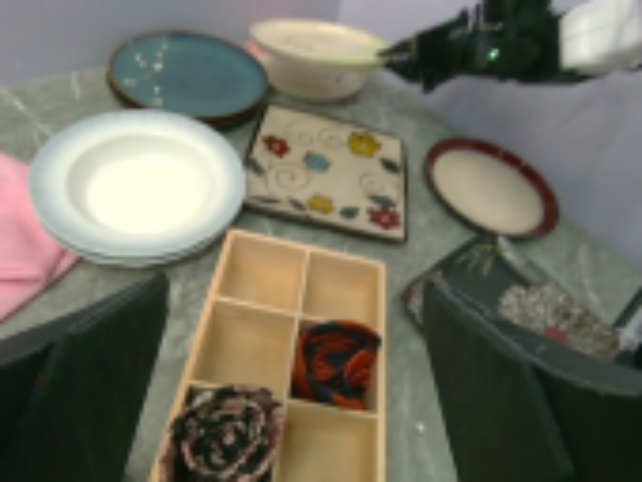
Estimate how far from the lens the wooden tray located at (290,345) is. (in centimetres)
35.7
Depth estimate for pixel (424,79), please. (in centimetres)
58.0
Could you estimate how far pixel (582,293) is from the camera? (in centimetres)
56.2
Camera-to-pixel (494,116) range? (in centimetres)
70.4
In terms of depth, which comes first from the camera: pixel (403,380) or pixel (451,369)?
pixel (451,369)
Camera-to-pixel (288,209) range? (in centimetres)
51.1
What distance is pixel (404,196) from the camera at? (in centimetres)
57.3
